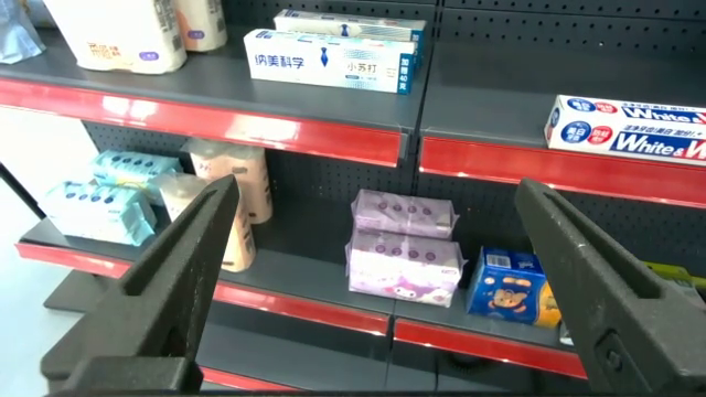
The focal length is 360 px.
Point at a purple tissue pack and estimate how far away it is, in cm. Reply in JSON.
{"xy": [403, 245], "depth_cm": 68.2}
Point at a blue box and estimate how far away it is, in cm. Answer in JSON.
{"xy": [506, 288], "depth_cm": 61.9}
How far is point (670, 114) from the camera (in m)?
0.352
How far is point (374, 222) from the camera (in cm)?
73.5
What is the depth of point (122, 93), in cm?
46.9
